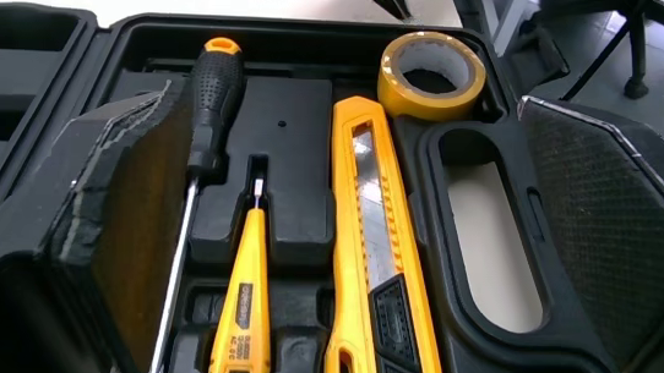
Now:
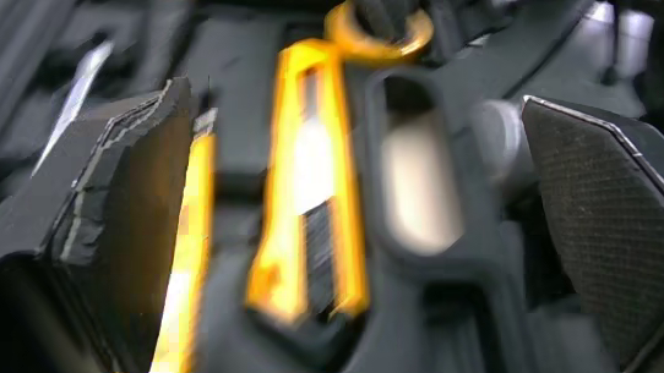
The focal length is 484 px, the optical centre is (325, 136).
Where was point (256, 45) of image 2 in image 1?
[306, 106]
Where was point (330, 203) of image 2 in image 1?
[401, 275]
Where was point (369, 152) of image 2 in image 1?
[432, 216]
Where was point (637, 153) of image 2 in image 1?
on the gripper
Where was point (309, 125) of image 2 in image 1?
[368, 187]
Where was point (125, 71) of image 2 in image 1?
hidden
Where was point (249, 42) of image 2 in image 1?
[297, 99]
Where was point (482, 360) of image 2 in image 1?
out of view
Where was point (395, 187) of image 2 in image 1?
[463, 254]
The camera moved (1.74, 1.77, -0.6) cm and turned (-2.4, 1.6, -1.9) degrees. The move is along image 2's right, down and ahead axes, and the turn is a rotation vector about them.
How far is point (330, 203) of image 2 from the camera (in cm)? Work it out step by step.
Match in image 1: (401, 275)
Lens distortion: small
With the camera's turn undone = (401, 275) rotated by (2.4, -1.6, 1.9) degrees = (382, 255)
Parallax in x = 382 − 330 = 52 px
Pixels from centre = 382 − 325 = 57 px
Depth = (focal length × move right − pixels from centre × move ahead) / parallax = (484 × 1.74 − 57 × (-0.6)) / 52 = (842.16 − (-34.2)) / 52 = 876.36 / 52 = 16.9 cm
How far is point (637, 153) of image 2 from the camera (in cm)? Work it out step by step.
Match in image 1: it moves with the camera, so can't triangulate
Depth ≈ 6.7 cm
